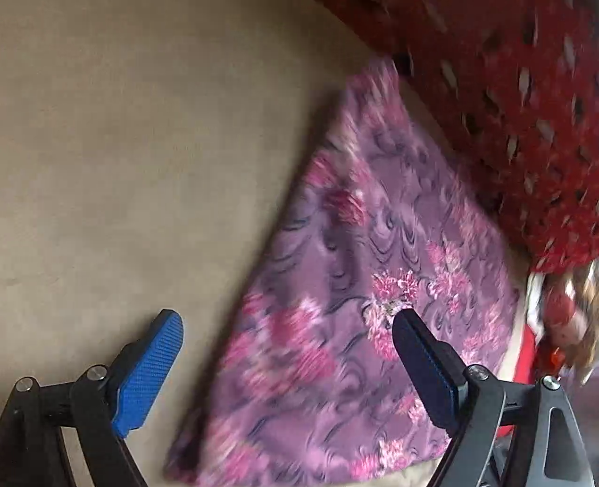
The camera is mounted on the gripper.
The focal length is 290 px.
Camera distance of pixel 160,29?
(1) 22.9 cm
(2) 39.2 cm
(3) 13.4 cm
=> 3
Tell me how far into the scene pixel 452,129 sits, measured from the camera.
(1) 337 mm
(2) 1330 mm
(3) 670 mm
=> 1
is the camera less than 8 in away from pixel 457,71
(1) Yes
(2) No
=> 2
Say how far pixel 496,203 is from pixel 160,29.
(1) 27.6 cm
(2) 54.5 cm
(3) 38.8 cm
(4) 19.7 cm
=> 2
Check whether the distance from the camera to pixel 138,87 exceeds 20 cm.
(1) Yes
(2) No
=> 2
